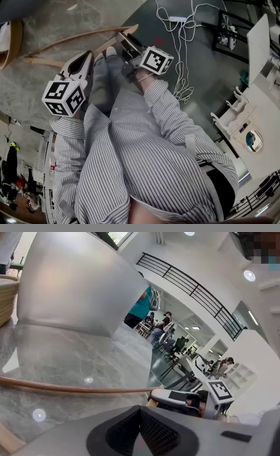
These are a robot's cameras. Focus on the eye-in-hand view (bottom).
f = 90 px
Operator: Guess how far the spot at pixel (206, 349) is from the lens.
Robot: The camera sees the spot at pixel (206, 349) at a depth of 389.2 cm.
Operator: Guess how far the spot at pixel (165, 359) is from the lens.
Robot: The camera sees the spot at pixel (165, 359) at a depth of 372.2 cm.
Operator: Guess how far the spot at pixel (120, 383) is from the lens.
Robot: The camera sees the spot at pixel (120, 383) at a depth of 18.8 cm.
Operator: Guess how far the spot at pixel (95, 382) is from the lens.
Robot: The camera sees the spot at pixel (95, 382) at a depth of 15.3 cm.
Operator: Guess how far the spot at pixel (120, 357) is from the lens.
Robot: The camera sees the spot at pixel (120, 357) at a depth of 28.4 cm.
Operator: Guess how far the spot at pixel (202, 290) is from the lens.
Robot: The camera sees the spot at pixel (202, 290) at a depth of 363.0 cm.
